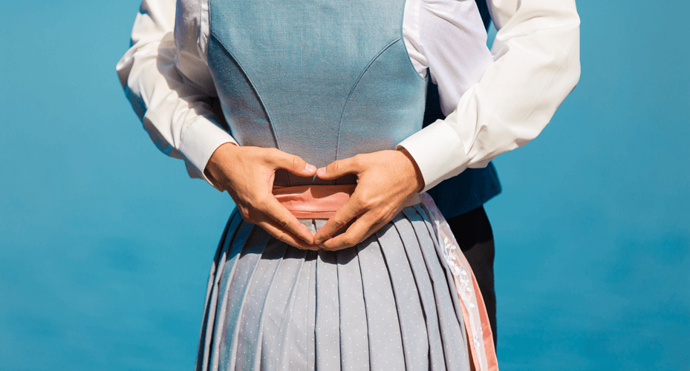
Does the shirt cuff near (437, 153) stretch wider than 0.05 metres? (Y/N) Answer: Y
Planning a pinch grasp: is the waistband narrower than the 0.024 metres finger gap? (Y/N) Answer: N
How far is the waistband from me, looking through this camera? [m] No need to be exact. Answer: I'd estimate 1.3 metres.
